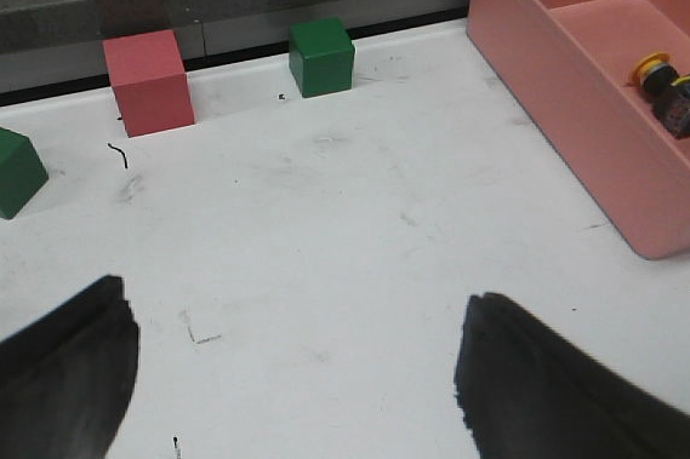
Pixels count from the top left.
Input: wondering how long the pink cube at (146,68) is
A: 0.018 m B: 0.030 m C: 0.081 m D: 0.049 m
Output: C
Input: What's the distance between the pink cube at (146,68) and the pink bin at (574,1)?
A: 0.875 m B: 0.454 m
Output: B
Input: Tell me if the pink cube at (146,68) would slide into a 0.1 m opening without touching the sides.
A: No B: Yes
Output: B
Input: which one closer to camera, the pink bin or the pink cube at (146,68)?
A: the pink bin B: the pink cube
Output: B
